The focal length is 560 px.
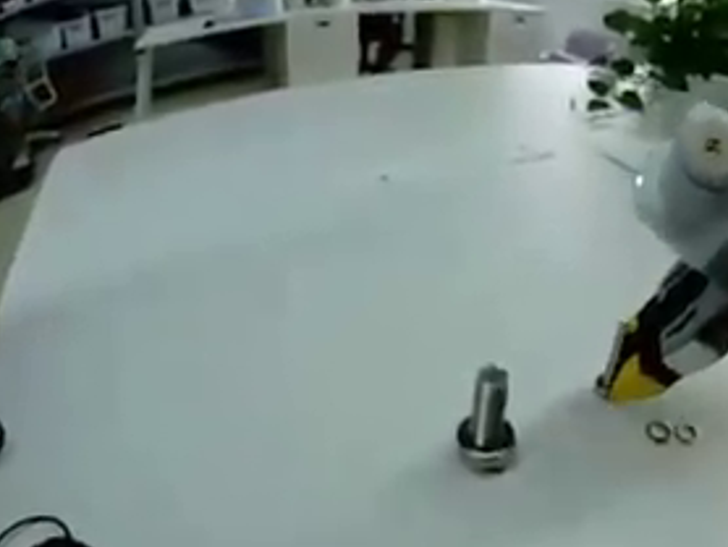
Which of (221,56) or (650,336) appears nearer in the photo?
(650,336)

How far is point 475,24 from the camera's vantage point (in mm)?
3338

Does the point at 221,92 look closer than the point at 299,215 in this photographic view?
No

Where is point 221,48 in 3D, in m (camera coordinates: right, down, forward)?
(-1.462, -2.200, 4.999)

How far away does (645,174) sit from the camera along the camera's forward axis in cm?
26.6

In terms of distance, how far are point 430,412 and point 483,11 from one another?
136.31 inches

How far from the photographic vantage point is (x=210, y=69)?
5061mm

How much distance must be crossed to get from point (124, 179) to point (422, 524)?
0.720 meters

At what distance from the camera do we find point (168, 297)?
0.509 meters

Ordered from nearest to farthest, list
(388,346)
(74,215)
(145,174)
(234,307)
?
1. (388,346)
2. (234,307)
3. (74,215)
4. (145,174)

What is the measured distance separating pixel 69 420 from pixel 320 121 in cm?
67.8

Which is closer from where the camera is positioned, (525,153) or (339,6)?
(525,153)

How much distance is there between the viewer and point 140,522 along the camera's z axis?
0.302 metres

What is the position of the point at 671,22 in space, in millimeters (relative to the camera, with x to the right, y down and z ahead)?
(542, -511, 867)

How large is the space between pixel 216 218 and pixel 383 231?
0.207m

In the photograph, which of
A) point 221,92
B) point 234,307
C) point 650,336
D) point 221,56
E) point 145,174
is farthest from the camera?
point 221,56

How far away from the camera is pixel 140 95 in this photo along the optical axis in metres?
3.106

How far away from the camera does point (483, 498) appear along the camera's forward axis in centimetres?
29.7

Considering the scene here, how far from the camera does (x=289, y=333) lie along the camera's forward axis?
443mm

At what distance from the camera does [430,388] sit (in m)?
0.378

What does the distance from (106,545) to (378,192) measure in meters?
0.485

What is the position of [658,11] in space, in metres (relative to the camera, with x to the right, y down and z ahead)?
(0.536, -0.550, 0.904)

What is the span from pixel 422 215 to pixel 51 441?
42.9 centimetres
